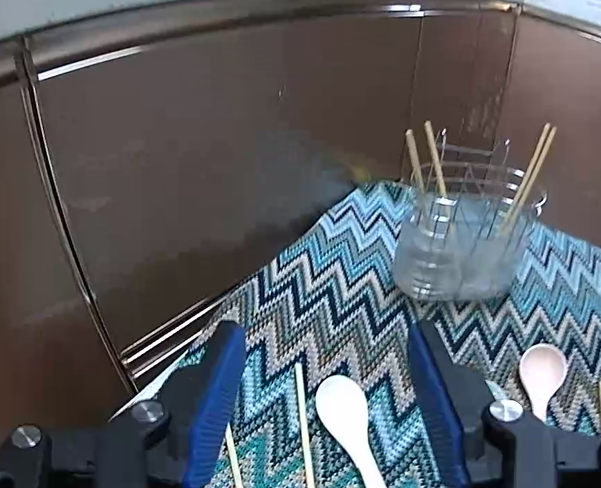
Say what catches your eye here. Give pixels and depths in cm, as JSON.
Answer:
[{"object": "zigzag-patterned cloth", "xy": [596, 319], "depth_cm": 41.5}, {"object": "white spoon", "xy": [353, 437], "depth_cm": 31.4}]

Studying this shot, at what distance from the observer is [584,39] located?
2.726 ft

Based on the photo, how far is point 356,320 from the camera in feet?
1.40

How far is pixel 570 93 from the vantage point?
934mm

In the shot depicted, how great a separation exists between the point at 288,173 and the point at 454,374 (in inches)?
16.98

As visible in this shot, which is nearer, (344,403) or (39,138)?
(39,138)

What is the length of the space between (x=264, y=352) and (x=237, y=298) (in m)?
0.07

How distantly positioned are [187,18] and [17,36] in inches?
5.65

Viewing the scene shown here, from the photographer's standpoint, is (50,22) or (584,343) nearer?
(50,22)

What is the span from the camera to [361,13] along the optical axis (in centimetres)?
46.6

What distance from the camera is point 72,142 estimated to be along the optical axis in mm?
287

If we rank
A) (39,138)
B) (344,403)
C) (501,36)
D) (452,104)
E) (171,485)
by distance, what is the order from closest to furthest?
(171,485) < (39,138) < (344,403) < (452,104) < (501,36)

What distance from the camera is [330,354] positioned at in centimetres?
39.2

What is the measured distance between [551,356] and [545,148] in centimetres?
21.4

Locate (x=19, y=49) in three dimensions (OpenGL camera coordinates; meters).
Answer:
(-0.193, 0.127, -0.219)

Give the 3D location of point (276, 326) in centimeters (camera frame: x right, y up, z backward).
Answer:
(-2.4, -8.2, -41.7)

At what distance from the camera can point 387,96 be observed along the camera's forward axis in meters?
0.60

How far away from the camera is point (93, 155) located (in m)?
0.31
